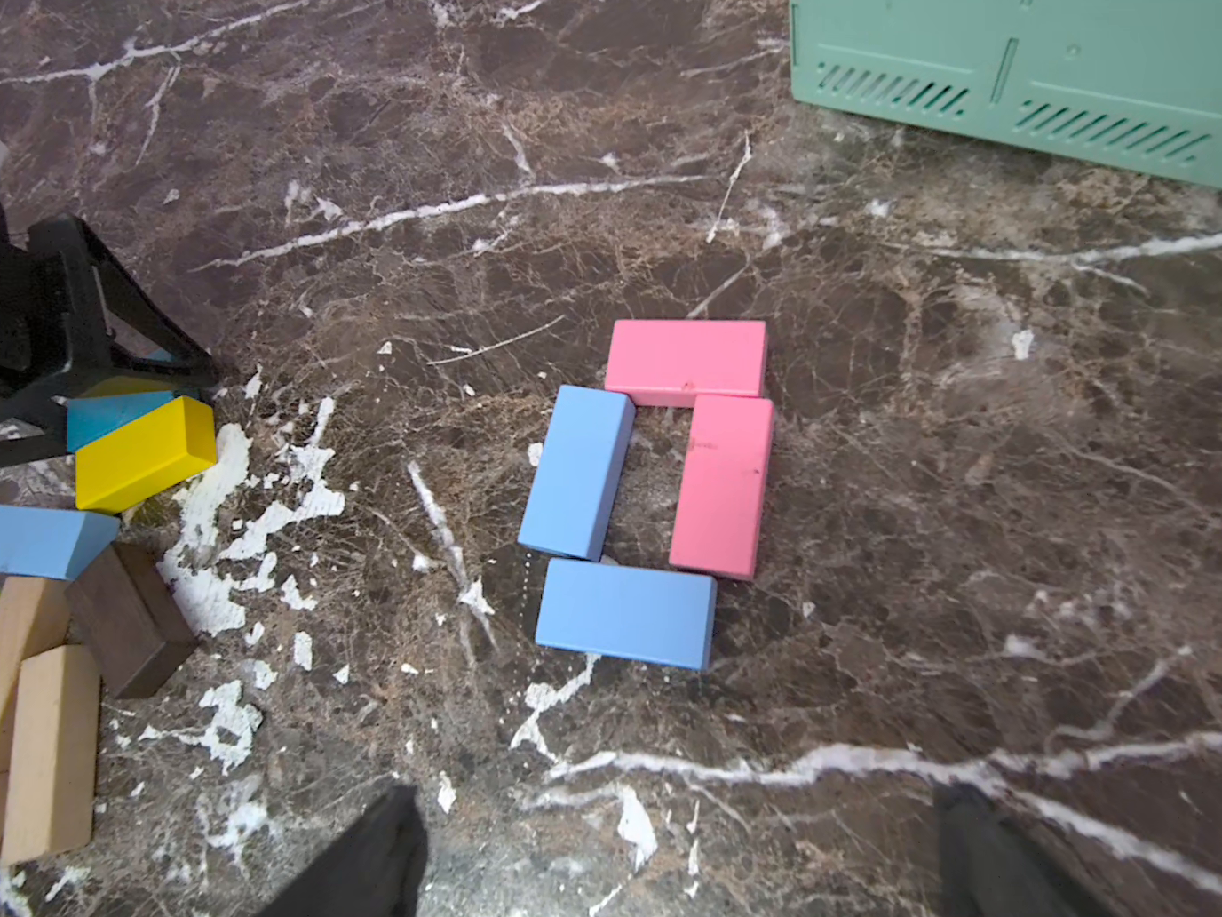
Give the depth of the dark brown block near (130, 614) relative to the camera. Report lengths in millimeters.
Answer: 249 millimeters
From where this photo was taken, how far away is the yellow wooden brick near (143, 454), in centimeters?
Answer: 27.2 centimeters
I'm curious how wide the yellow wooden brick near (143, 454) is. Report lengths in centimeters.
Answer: 3.4 centimeters
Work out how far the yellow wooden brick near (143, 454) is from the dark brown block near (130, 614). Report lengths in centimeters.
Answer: 6.9 centimeters
